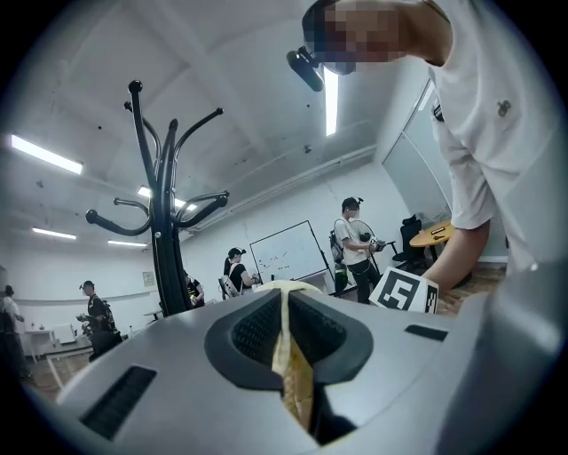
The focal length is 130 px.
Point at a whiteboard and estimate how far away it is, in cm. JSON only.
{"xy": [288, 255], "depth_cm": 232.2}
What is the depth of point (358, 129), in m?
2.553
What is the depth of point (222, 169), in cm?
302.1
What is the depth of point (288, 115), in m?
2.324
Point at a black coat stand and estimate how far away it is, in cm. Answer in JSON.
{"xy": [164, 221], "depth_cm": 20.9}
